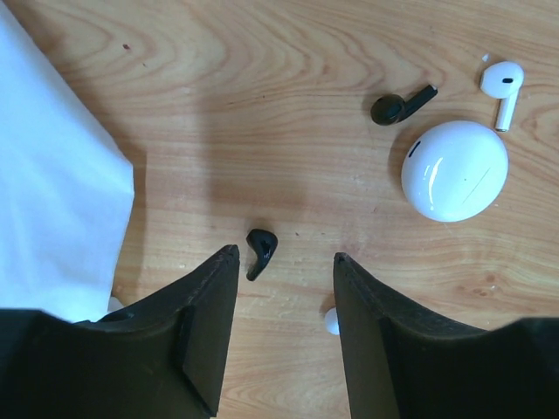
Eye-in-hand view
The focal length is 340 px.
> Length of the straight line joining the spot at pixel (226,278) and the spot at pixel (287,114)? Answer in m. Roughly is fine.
0.08 meters
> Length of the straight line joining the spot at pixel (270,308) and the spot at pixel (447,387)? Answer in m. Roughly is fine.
0.16 meters
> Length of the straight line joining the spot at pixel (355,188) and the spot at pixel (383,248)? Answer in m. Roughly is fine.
0.04 meters
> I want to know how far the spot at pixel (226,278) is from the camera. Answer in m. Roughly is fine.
0.12 meters
